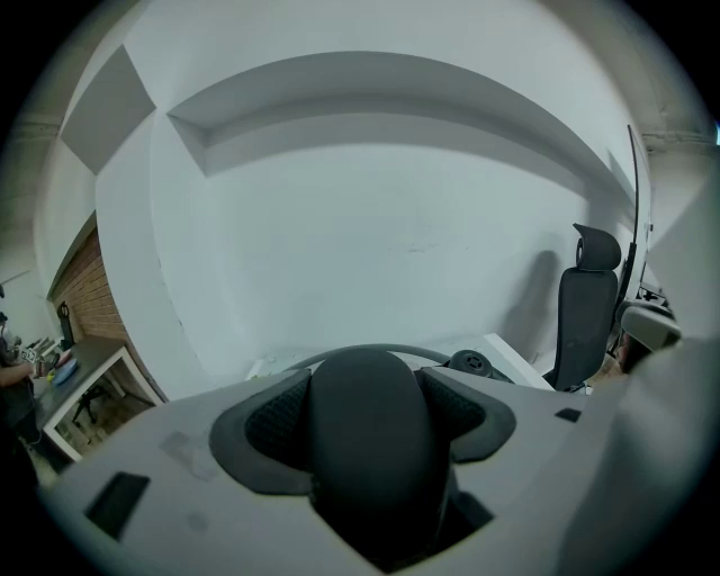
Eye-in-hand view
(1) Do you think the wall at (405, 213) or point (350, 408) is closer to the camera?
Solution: point (350, 408)
